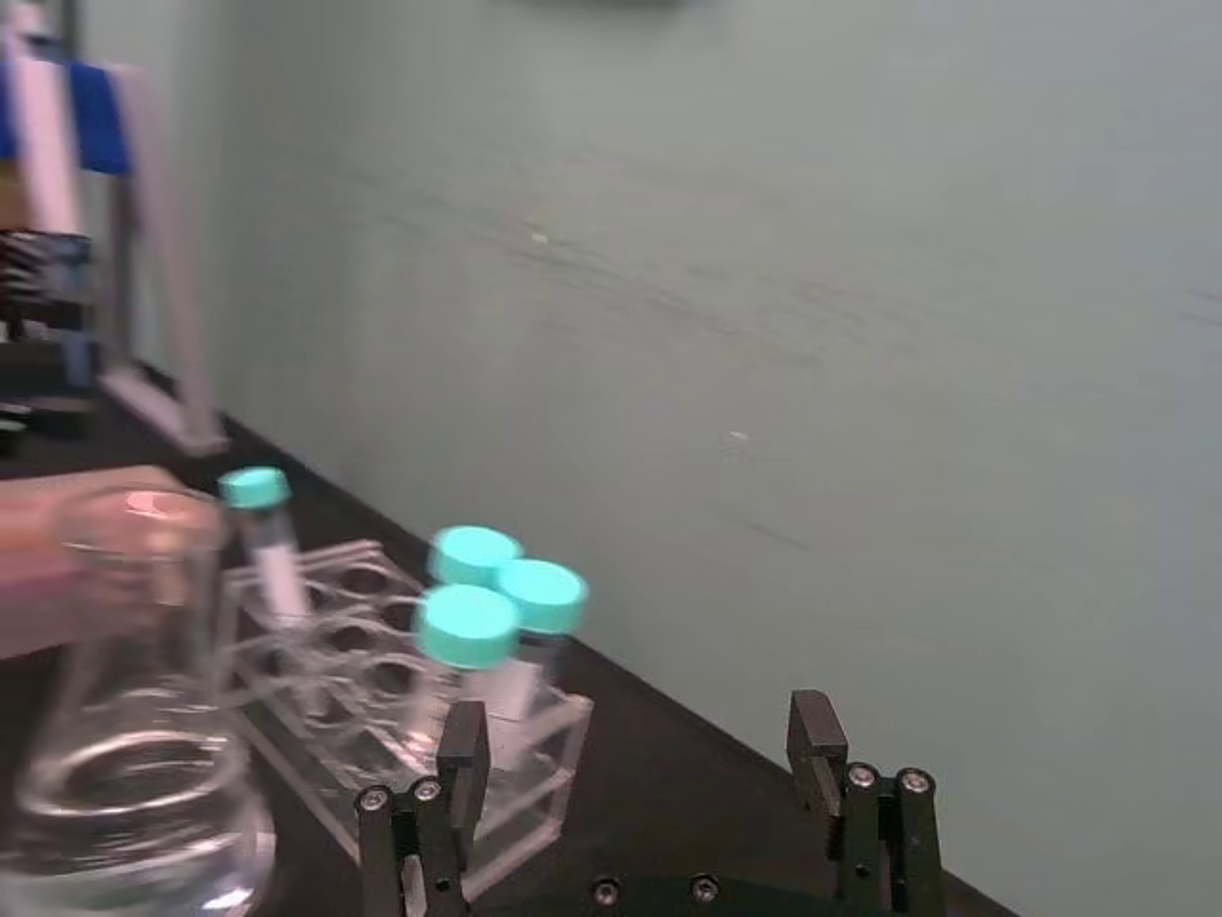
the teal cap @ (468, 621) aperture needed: 1.2 inches
